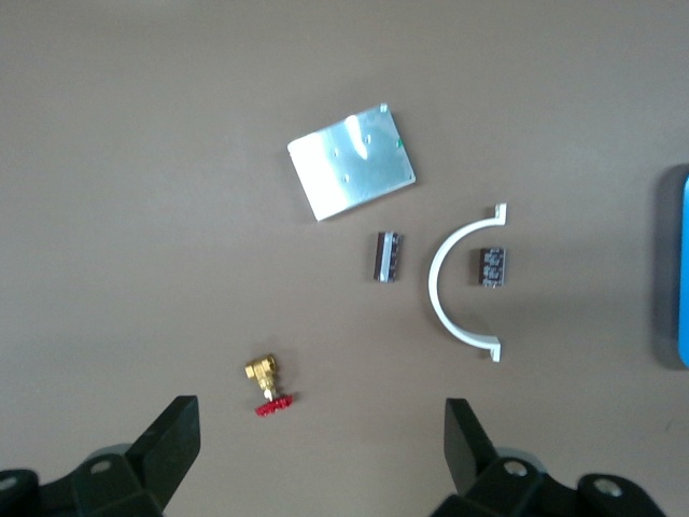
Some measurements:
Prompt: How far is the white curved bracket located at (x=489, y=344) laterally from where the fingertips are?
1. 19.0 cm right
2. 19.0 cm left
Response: 1.

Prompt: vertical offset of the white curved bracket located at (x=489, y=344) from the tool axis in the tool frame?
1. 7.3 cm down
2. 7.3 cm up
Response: 1.

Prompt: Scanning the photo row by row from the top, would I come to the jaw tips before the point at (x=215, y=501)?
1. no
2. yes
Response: 2.

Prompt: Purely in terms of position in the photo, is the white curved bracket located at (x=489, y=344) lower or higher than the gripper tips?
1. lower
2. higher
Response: 2.

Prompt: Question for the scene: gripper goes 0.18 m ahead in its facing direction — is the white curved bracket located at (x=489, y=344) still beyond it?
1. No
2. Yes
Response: 2.

